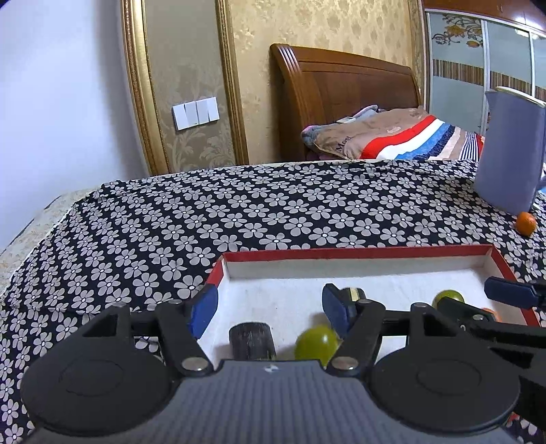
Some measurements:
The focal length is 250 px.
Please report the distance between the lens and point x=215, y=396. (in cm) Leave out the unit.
4.8
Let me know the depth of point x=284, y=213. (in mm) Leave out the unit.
382
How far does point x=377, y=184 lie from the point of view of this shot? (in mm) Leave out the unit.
434
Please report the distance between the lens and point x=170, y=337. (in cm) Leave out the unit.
7.1
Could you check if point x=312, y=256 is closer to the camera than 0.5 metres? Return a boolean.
true
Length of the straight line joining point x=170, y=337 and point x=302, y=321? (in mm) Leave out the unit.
168
